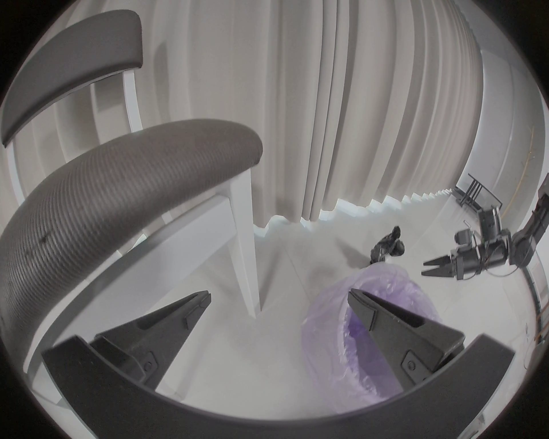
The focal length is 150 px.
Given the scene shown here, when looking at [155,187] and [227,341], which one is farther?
[227,341]

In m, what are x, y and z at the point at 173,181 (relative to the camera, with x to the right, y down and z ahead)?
(-0.042, -0.016, 0.053)

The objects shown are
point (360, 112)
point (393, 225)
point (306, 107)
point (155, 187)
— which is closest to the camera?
point (155, 187)

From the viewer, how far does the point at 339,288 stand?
0.227m

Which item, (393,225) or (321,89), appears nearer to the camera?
(321,89)

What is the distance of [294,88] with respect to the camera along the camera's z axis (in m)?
0.341

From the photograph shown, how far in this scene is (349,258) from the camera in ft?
1.788

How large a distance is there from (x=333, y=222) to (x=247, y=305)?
0.566 m

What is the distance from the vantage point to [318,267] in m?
0.513

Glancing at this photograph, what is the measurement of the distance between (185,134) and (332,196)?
2.248 ft

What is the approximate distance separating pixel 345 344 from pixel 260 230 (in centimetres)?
52.9

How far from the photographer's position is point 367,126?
505 millimetres

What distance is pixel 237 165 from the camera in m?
0.080

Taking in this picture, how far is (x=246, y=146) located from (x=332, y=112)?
452mm

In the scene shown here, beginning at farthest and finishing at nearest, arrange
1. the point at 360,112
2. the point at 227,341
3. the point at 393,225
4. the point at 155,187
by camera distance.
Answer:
the point at 393,225, the point at 360,112, the point at 227,341, the point at 155,187

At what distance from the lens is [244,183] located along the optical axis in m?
0.116

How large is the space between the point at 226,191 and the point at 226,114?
1.345 ft

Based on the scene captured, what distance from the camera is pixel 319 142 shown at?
0.435 meters

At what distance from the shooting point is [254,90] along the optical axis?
0.302 m

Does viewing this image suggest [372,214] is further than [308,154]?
Yes

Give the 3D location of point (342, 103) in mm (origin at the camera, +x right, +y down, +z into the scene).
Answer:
(249, -424, 418)

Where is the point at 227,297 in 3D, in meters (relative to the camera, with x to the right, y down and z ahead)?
(-0.145, 0.237, 0.411)

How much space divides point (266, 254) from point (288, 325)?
0.260 metres
